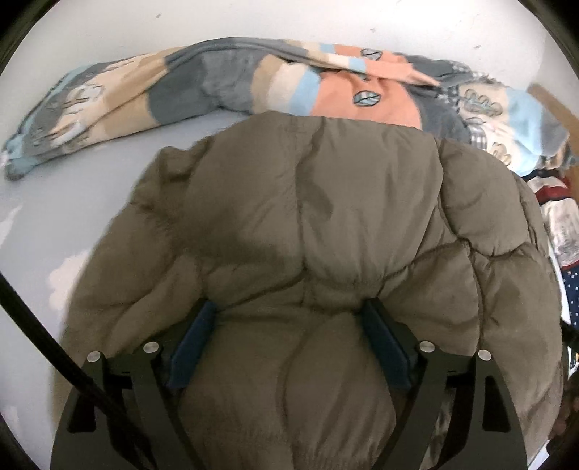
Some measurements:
Estimate depth: the surface at 354,188. I need it in centimeters. Answer in JSON. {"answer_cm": 10.9}
How far are the surface at 149,86 and the surface at 354,188 from each other in centimeters? Answer in JSON. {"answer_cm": 37.0}
What's nearer the camera in this picture, the surface at 149,86 or the surface at 336,237? Answer in JSON. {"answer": "surface at 336,237"}
For the surface at 113,292 and the surface at 416,188, which is farther from the camera? Answer in JSON. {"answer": "surface at 416,188"}
